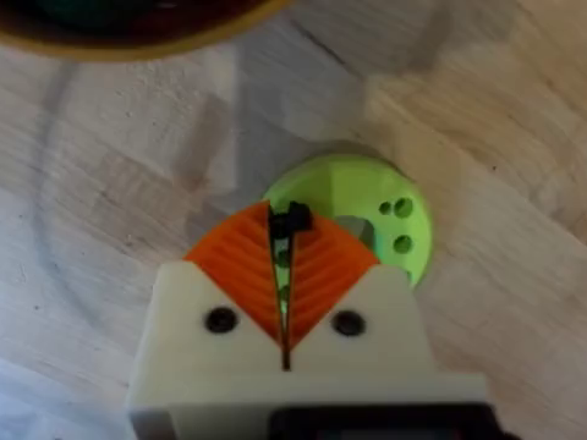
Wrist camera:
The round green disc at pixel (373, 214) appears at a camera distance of 9in.
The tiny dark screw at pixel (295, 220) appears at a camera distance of 7in.
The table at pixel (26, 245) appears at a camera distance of 8in.
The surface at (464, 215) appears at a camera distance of 9in.
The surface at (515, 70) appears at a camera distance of 9in.
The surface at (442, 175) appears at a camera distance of 9in.
